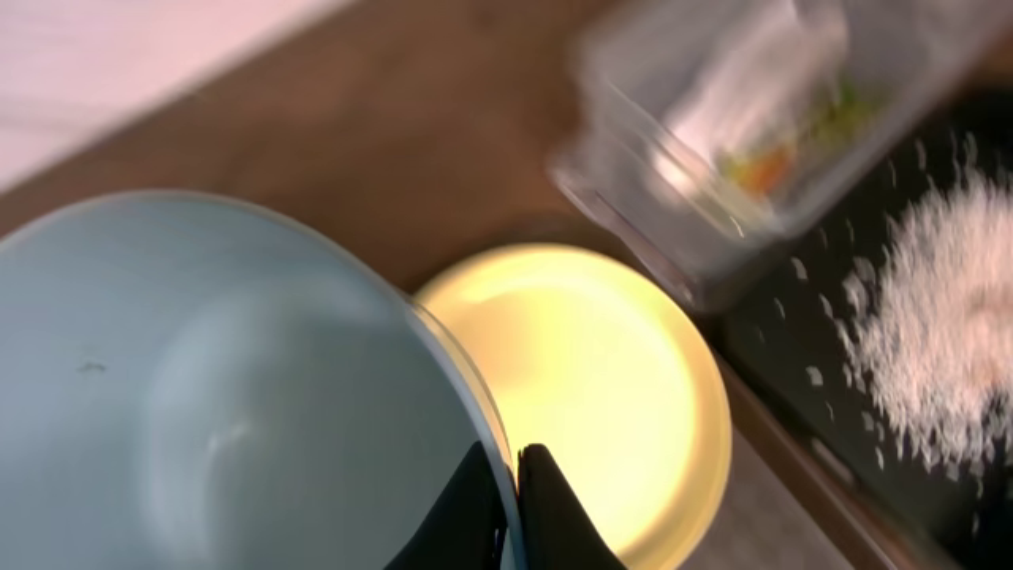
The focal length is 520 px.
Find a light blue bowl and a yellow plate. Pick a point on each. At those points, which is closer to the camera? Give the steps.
Light blue bowl: at (244, 425), depth ≈ 12.7 cm
Yellow plate: at (581, 342), depth ≈ 29.9 cm
Depths: 12.7 < 29.9
Closer to the camera: light blue bowl
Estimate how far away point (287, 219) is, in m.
0.335
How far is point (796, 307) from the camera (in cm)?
30.7
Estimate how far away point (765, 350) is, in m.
0.298
